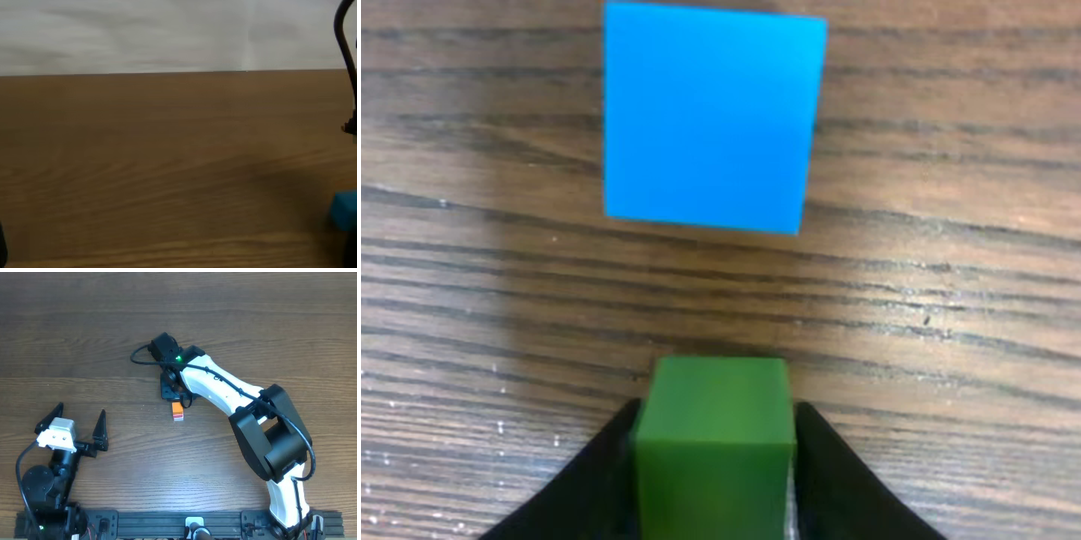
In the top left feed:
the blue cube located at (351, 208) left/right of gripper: right
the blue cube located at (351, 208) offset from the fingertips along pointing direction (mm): 197
